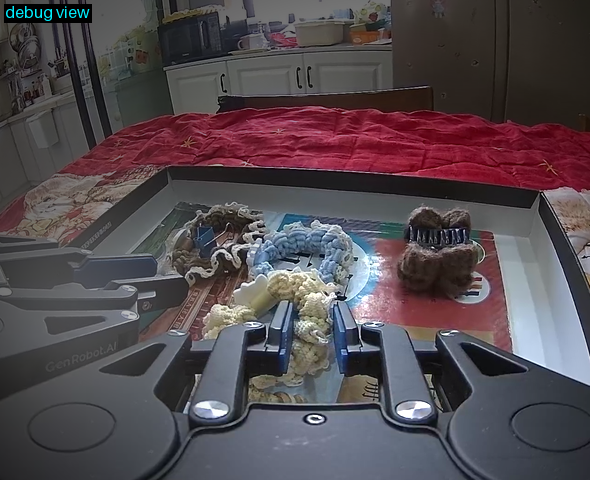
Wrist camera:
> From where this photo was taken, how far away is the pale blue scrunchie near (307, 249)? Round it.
Around 22 cm.
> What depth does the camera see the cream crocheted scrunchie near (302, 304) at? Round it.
About 16 cm from the camera.
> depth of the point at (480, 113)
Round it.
About 111 cm.
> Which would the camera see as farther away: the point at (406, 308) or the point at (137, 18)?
That's the point at (137, 18).
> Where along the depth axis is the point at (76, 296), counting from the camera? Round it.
It's roughly 12 cm from the lens.
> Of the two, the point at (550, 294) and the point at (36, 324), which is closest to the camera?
the point at (36, 324)
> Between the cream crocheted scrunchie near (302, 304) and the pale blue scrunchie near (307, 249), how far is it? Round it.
About 6 cm, straight-line.
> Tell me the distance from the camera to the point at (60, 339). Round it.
Maybe 9 cm.
